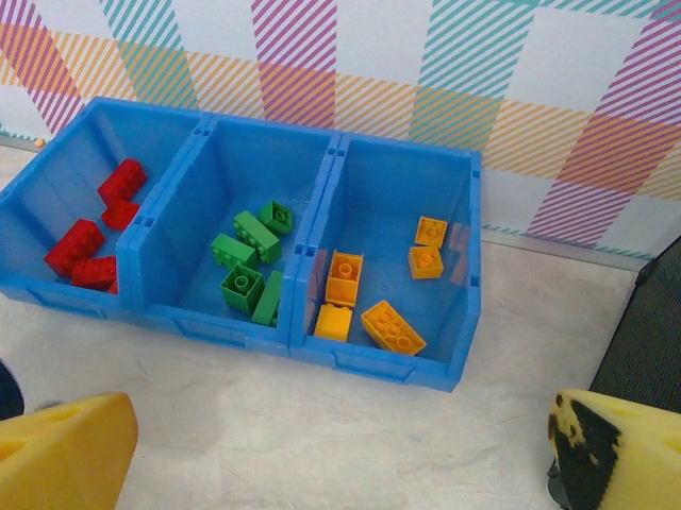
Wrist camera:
How far must the end effector move forward until its tips are level with the blue bin at <202, 323>? Answer: 249 mm.
Is the blue bin at <202, 323> to your left, gripper-wise? (Y/N) Answer: Y
